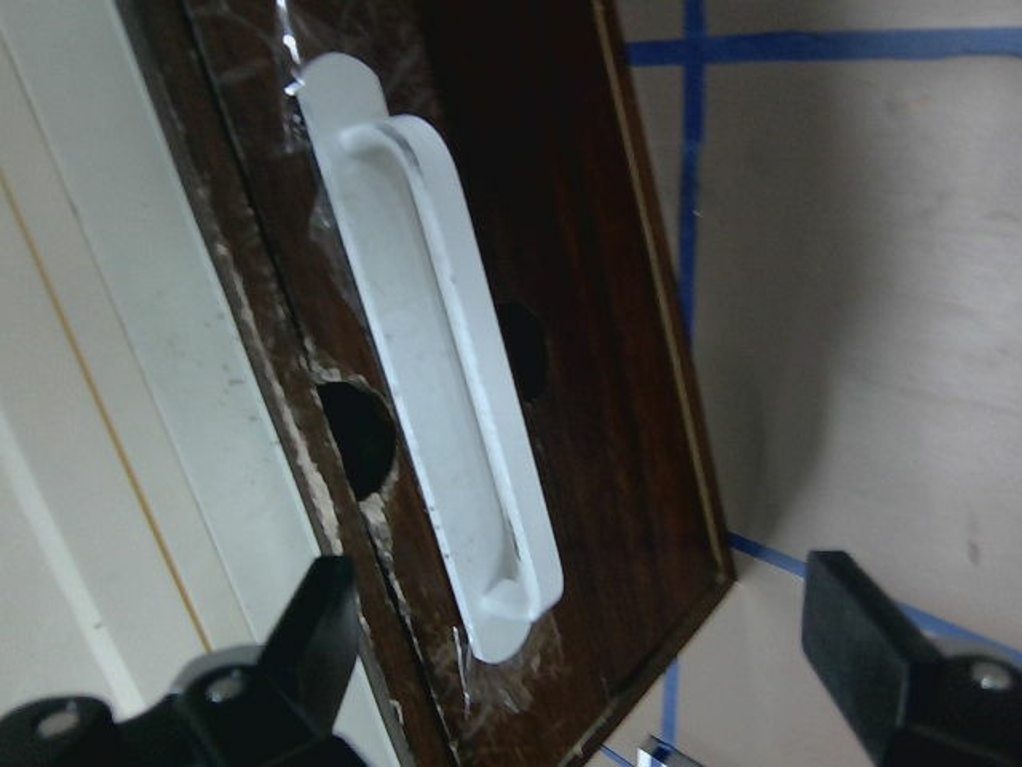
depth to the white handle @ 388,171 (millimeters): 222
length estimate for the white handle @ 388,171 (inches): 7.3
